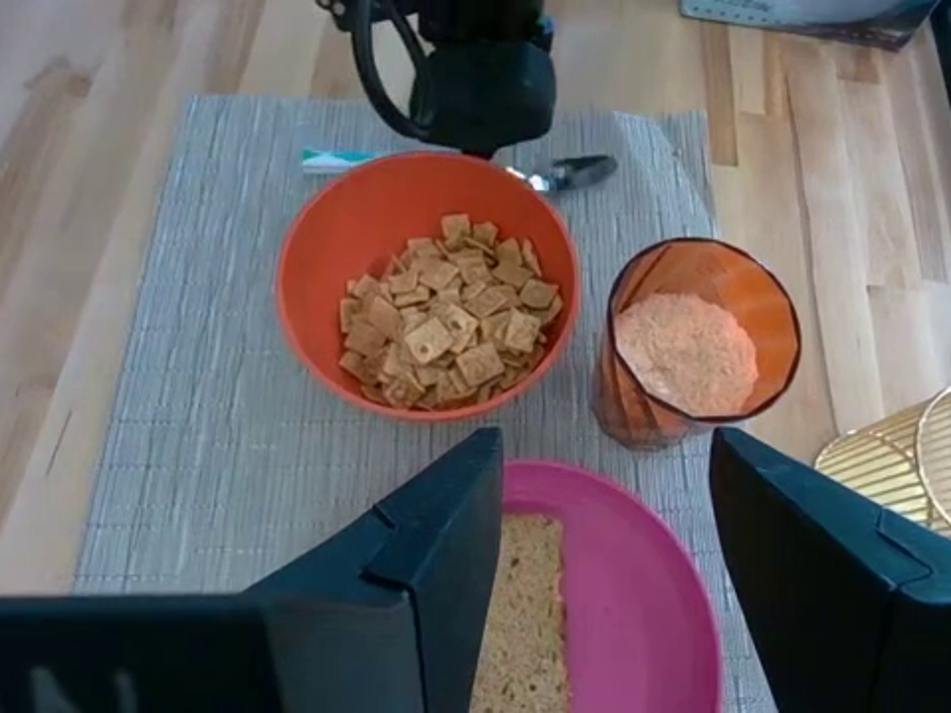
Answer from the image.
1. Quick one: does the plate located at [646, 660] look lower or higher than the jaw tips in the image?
lower
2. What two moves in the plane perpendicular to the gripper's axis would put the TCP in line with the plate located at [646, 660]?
right: 3.3 centimeters, down: 20.8 centimeters
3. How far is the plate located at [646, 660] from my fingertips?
about 26.3 centimeters
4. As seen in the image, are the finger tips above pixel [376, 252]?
no
